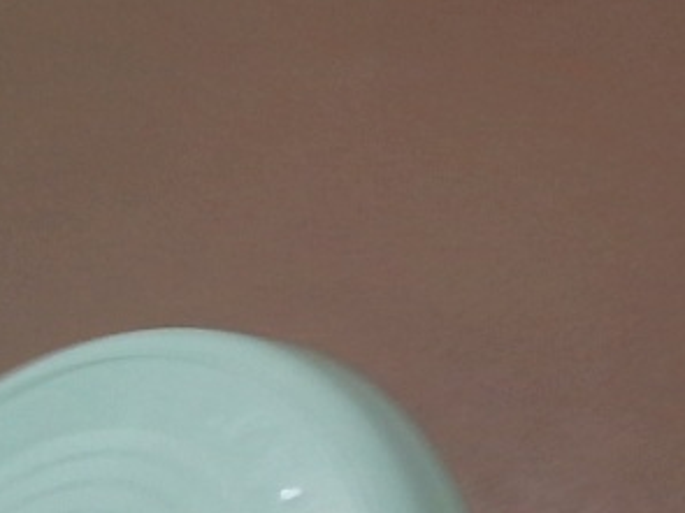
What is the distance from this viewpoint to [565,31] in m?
0.270

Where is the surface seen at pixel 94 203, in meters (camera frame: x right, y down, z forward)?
(-0.079, -0.018, 0.309)

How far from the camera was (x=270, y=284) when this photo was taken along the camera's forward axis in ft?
0.859

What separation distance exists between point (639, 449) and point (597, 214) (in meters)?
0.065

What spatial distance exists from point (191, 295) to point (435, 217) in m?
0.074

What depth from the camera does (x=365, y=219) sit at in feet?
0.857

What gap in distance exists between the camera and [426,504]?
0.189 metres

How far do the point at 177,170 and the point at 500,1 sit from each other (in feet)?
0.388

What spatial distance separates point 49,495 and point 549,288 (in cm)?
12.7

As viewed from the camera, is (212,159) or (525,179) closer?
(525,179)

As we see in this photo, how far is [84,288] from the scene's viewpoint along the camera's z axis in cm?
28.9

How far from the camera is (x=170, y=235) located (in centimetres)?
28.8

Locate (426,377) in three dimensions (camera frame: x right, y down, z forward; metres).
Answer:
(0.021, 0.030, 0.226)

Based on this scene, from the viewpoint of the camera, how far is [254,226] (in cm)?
27.6

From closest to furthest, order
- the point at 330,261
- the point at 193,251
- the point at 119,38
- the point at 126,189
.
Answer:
the point at 330,261 → the point at 193,251 → the point at 126,189 → the point at 119,38

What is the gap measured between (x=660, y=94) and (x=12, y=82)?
0.807 feet

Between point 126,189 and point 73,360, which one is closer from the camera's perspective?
point 73,360

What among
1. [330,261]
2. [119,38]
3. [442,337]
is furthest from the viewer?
[119,38]

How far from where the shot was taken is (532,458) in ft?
0.667

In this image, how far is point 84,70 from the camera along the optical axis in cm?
35.2

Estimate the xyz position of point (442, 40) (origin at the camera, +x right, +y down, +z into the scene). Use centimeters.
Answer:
(3.2, -7.0, 28.9)

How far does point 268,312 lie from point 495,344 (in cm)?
6.7

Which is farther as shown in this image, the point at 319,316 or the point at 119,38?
the point at 119,38
